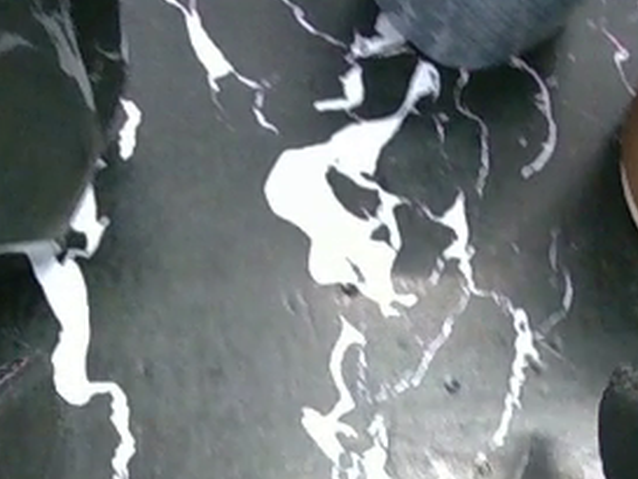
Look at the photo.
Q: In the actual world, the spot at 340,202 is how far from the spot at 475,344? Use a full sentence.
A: From the spot at 340,202 to the spot at 475,344 it is 39 mm.
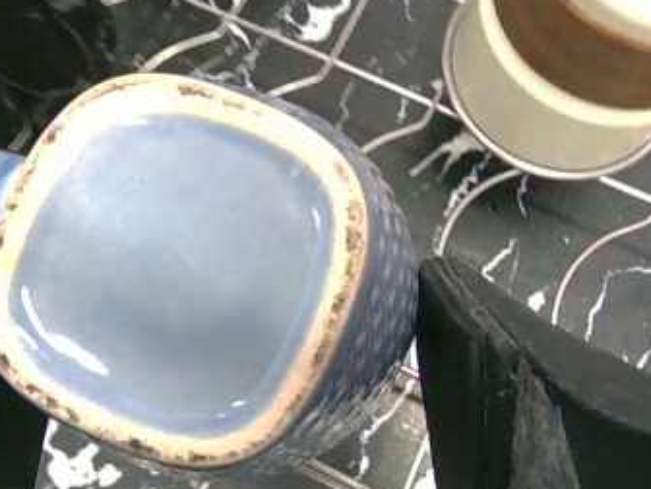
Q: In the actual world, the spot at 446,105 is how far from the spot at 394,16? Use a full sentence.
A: From the spot at 446,105 to the spot at 394,16 it is 44 mm.
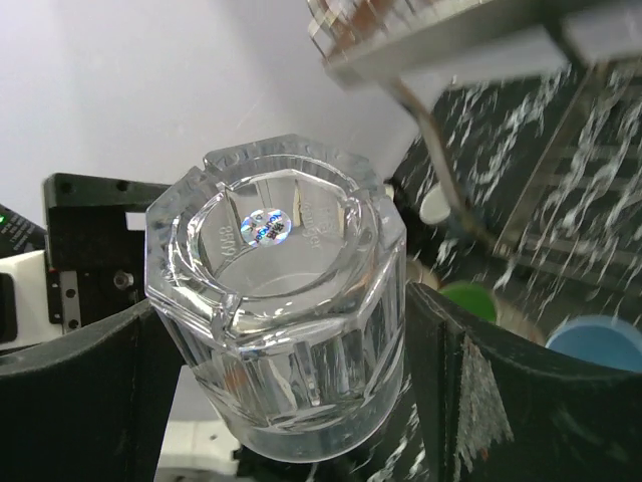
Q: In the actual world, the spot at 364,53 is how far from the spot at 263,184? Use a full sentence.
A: From the spot at 364,53 to the spot at 263,184 it is 191 mm.
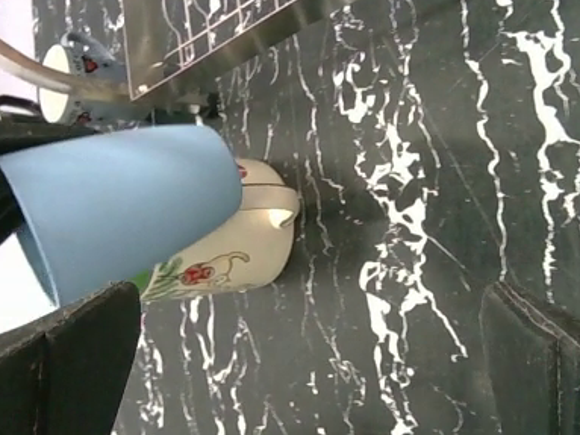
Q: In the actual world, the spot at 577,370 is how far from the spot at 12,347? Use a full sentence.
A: From the spot at 577,370 to the spot at 12,347 it is 90 mm.
